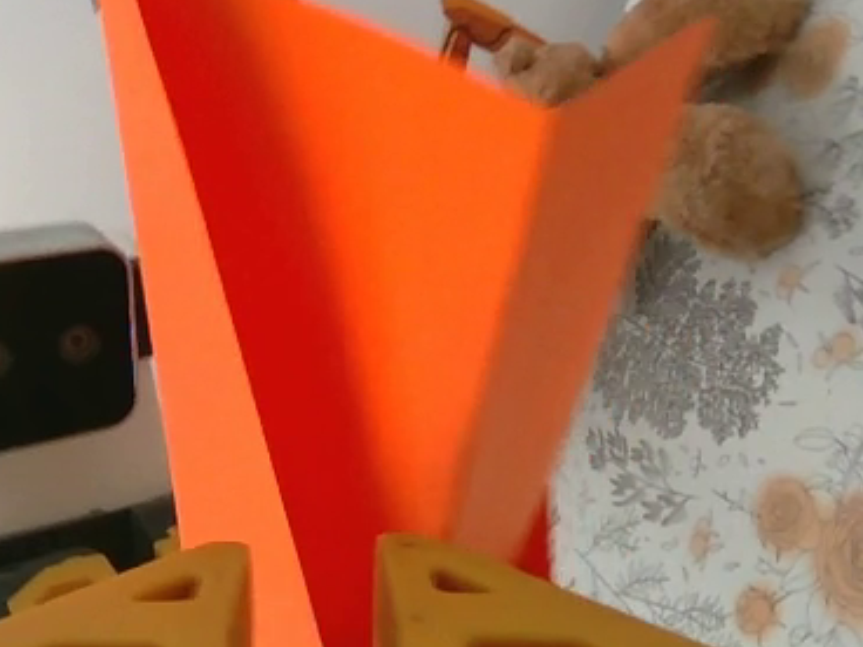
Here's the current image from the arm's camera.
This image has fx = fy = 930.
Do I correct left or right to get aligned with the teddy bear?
right
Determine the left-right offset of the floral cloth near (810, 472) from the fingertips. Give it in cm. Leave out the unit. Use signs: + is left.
-18.9
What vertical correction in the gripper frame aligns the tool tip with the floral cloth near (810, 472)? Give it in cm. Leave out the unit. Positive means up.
-15.9
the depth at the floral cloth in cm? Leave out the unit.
34.8
